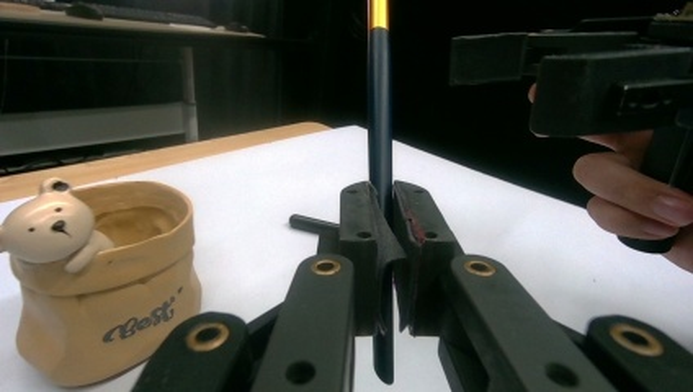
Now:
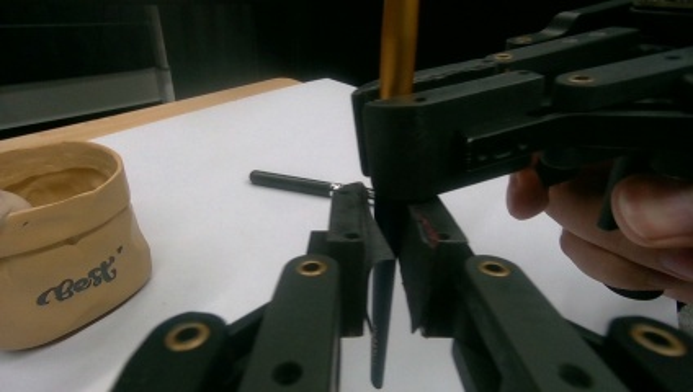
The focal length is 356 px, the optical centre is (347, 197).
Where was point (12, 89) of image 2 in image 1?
[48, 115]
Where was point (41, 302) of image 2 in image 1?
[106, 340]
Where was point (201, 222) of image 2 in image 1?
[244, 264]
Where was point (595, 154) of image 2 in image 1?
moved
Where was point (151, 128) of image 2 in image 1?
[192, 165]
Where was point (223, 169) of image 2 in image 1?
[262, 210]
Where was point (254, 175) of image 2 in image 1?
[293, 219]
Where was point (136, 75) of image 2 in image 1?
[163, 109]
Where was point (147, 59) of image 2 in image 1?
[176, 94]
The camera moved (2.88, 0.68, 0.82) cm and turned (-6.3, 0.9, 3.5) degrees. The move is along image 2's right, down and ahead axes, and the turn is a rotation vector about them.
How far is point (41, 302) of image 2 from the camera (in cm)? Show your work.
Match in image 1: (106, 340)
Lens distortion: small
Corrected for the turn = (106, 340) rotated by (6.3, -0.9, -3.5) degrees = (115, 311)
Parallax in x = 115 - 41 = 74 px
Pixels from centre = 115 - 347 = -232 px
Depth = (focal length × move right - pixels from centre × move ahead) / parallax = (356 × 2.88 - (-232) × 0.82) / 74 = (1025.28 - (-190.24)) / 74 = 1215.52 / 74 = 16.4 cm
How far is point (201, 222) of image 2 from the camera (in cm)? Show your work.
Match in image 1: (244, 264)
Lens distortion: small
Corrected for the turn = (244, 264) rotated by (6.3, -0.9, -3.5) degrees = (243, 231)
Parallax in x = 243 - 201 = 42 px
Pixels from centre = 243 - 347 = -104 px
Depth = (focal length × move right - pixels from centre × move ahead) / parallax = (356 × 2.88 - (-104) × 0.82) / 42 = (1025.28 - (-85.28)) / 42 = 1110.56 / 42 = 26.4 cm
